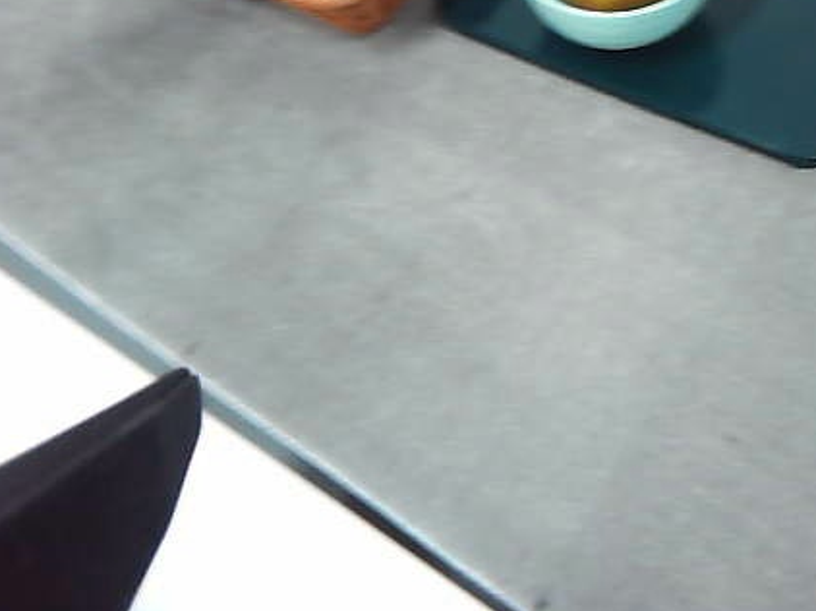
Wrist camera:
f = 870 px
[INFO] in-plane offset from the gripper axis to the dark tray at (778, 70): 14.5 centimeters to the right / 4.6 centimeters down
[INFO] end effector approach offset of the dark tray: 37.8 centimeters
